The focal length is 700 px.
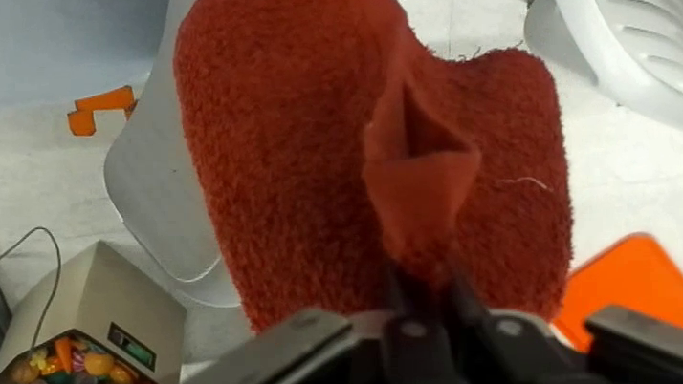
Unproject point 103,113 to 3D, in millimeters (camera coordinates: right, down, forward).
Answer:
(-456, -151, 1333)

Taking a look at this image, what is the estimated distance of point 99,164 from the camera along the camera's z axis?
1379 millimetres

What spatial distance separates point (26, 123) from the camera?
1.324 m

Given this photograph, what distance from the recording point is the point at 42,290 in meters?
1.444

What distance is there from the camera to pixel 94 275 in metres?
1.376

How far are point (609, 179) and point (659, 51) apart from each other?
0.902 metres

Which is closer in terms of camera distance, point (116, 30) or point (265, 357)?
point (265, 357)

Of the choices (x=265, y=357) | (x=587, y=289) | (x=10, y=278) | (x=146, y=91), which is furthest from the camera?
(x=587, y=289)

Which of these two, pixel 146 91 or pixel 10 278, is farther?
pixel 10 278

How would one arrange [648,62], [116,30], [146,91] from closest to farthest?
[146,91], [648,62], [116,30]

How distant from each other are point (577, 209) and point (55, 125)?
1104 mm

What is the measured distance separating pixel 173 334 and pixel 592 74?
3.420ft

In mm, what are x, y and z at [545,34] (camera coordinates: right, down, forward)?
(229, -176, 814)

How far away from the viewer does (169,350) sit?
1.440m

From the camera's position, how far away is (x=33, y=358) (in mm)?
1339

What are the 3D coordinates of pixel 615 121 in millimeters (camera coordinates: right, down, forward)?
(549, -140, 1454)

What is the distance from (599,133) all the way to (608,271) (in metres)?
0.348

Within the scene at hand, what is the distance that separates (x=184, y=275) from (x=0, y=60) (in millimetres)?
465

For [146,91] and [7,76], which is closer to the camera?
[146,91]

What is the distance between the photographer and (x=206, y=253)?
0.483 m

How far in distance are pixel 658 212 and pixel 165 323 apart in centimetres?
109.8

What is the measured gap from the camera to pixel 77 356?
1369mm

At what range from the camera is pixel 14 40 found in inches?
31.19
